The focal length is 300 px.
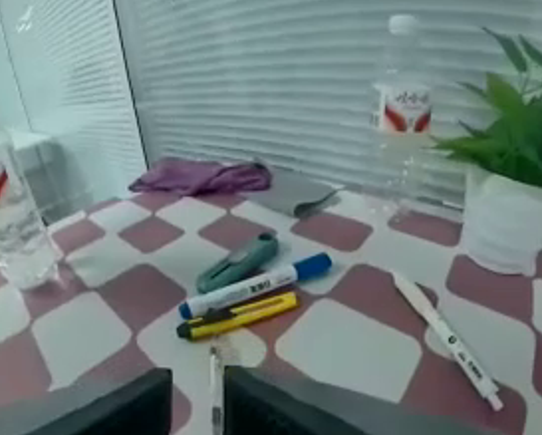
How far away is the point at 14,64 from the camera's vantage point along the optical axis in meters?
1.065

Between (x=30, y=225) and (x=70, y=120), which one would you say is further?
(x=70, y=120)

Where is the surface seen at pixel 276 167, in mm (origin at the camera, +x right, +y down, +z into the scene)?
(13, -94, 568)

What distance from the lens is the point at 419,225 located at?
1.190ft

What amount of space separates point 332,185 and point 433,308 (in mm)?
269

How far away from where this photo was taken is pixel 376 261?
30.5 cm

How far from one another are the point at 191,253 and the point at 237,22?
16.20 inches

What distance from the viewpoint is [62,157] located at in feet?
3.698

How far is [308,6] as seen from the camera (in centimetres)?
40.3

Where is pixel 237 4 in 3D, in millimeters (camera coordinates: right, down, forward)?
(-44, -367, 455)

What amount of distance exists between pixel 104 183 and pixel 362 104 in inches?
36.00

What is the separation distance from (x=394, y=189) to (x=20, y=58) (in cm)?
160.4

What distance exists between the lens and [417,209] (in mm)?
396

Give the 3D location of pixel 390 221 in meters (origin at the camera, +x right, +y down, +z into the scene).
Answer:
(0.147, 0.005, 0.371)

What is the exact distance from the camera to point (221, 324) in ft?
0.732

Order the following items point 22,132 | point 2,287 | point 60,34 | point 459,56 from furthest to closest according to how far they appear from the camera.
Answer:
point 22,132
point 60,34
point 459,56
point 2,287

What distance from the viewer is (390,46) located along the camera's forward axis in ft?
0.995

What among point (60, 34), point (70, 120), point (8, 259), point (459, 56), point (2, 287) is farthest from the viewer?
point (70, 120)

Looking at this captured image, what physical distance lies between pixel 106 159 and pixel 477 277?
3.273ft

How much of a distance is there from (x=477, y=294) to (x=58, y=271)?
433mm

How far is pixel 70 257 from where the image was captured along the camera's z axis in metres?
0.311

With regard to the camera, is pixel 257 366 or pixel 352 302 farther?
pixel 352 302

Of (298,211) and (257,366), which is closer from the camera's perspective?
(257,366)
